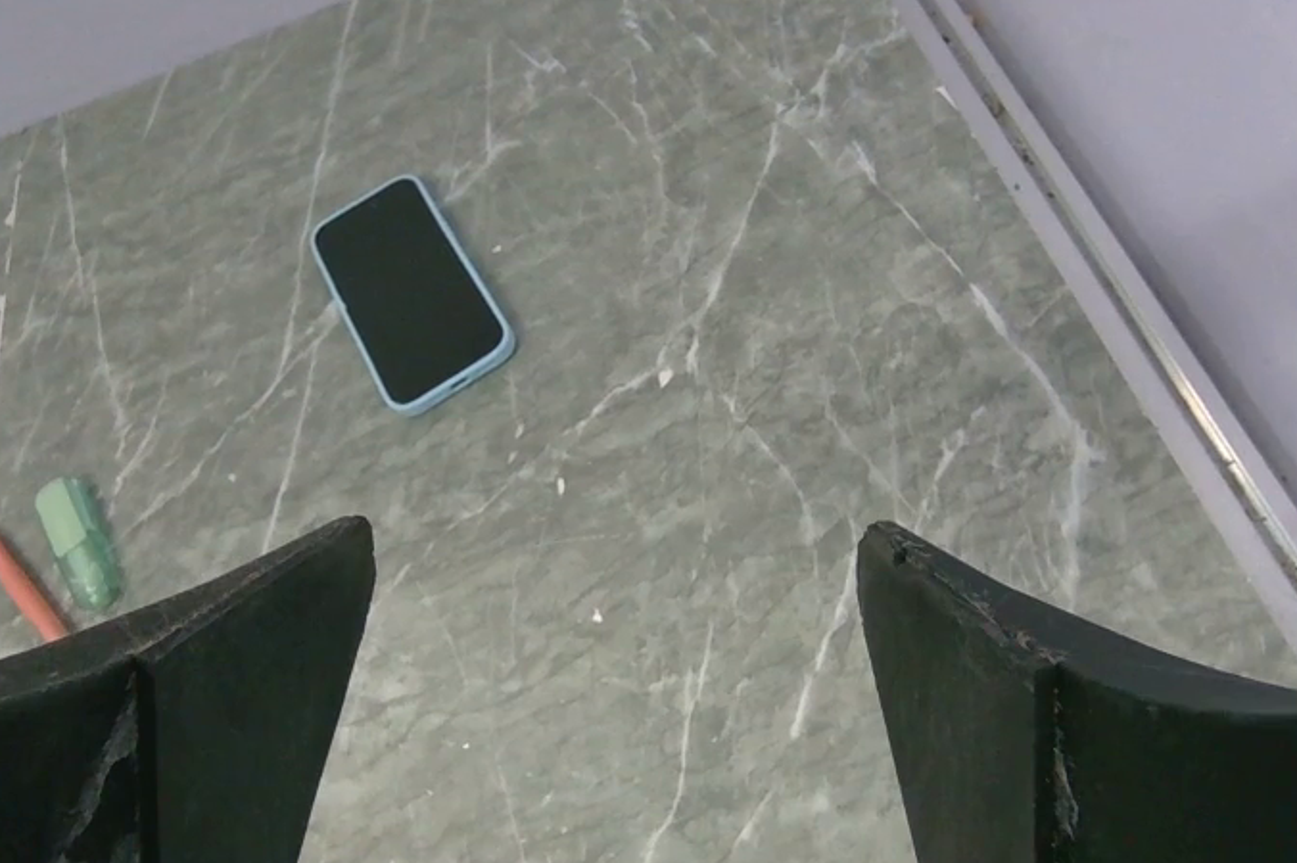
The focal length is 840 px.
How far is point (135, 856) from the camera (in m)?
0.080
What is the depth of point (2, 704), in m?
0.066
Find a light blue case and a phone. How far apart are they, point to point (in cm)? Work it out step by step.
Light blue case: pixel (497, 355), depth ~ 43.5 cm
Phone: pixel (424, 319), depth ~ 44.9 cm
Gap across the image ~ 4.7 cm
Depth gap = 44.9 - 43.5 = 1.4 cm
Distance = sqrt(gap across the image**2 + depth gap**2) = sqrt(4.7**2 + 1.4**2) = 4.9 cm
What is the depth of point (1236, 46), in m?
0.318
